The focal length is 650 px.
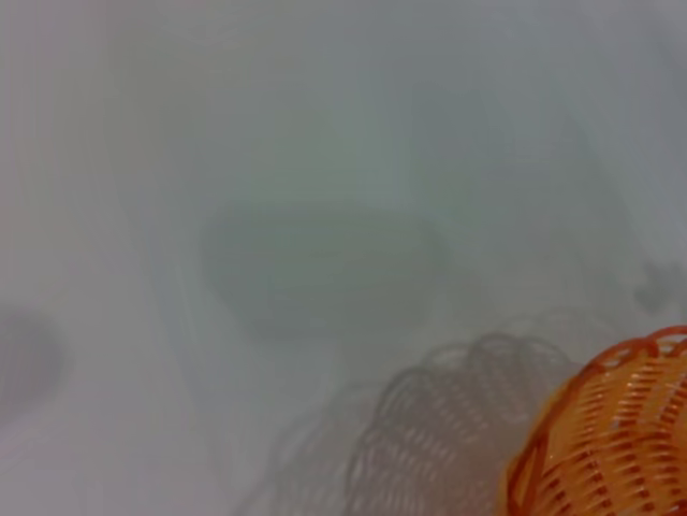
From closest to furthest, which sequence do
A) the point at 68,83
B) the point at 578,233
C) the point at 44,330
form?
the point at 44,330
the point at 68,83
the point at 578,233

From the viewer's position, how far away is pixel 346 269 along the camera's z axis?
253mm

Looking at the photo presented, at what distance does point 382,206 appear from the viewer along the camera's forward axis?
27.8 cm

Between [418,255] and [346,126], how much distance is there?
64mm

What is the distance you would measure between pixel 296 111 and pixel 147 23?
0.214 feet

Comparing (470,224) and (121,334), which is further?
(470,224)

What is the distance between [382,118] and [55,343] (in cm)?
17.6

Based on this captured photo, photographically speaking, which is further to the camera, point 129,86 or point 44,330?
point 129,86

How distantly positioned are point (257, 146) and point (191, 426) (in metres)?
0.11

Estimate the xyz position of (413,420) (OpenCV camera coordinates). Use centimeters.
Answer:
(2.9, 5.9, 24.3)

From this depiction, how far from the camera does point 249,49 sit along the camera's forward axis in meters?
0.27

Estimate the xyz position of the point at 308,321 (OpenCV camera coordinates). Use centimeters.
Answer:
(-1.0, 2.2, 23.4)

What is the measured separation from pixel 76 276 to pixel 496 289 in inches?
7.15

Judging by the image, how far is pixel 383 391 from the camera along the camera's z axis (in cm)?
24.1

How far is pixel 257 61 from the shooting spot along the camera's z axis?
0.27m

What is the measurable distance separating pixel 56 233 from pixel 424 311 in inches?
5.60

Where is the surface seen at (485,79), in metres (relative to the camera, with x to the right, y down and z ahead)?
(0.082, -0.100, 0.360)

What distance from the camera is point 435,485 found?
238 millimetres

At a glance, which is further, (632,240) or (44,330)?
(632,240)

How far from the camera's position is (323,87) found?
0.938 ft

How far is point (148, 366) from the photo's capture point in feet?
0.65

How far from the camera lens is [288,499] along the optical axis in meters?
0.20

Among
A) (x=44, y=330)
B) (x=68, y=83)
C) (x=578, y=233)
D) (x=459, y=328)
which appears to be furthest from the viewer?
(x=578, y=233)
